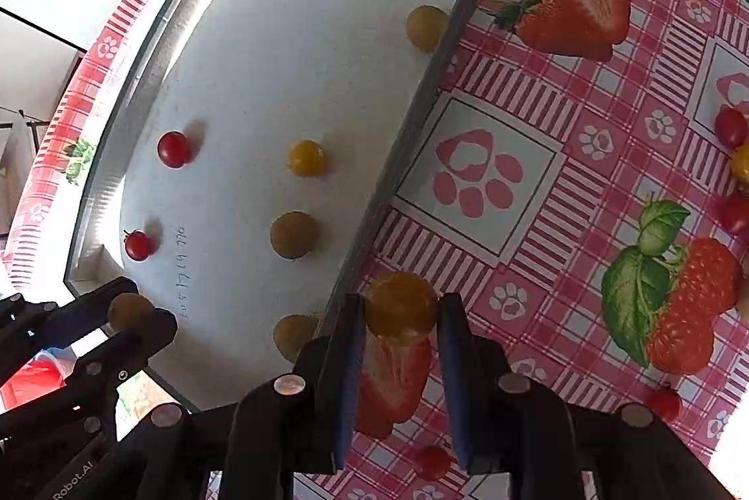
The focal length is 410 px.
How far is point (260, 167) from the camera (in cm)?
23.4
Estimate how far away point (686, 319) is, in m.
0.172
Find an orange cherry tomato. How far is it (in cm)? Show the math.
Position in the image: (401, 304)
Endpoints: (365, 305), (436, 305)
Size in pixels = 436 - 365 = 71 px
Actual size ~ 2.1 cm
Distance = focal length * actual size / size in pixels = 410 * 2.1 / 71 = 12.1 cm
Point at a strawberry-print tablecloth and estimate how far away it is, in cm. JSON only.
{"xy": [542, 163], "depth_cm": 20.2}
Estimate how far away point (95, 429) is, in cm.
9.3
